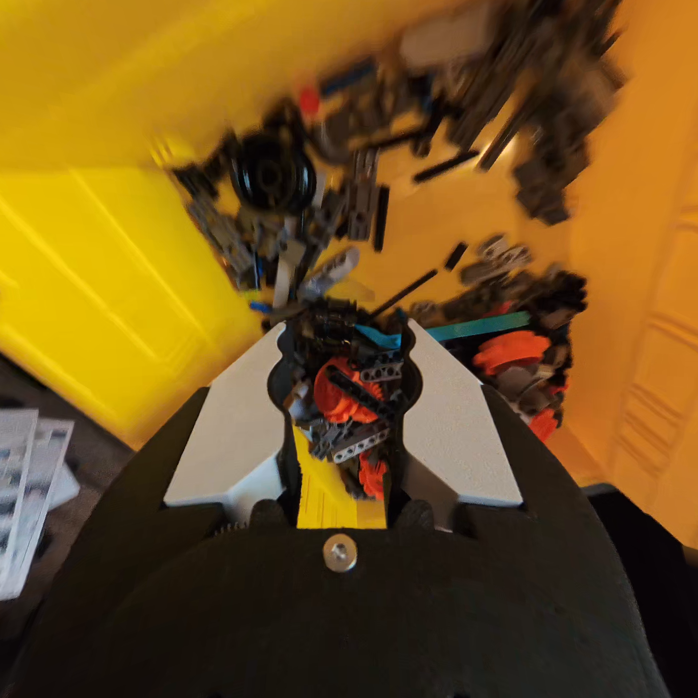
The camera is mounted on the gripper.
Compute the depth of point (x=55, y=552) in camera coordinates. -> Roughly 1.767 meters.
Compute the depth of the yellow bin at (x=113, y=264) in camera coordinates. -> Roughly 0.095 meters.
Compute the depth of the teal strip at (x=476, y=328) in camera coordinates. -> Roughly 0.169 meters.
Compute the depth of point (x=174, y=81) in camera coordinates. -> Roughly 0.075 meters.
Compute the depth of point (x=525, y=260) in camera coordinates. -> Roughly 0.162 meters.
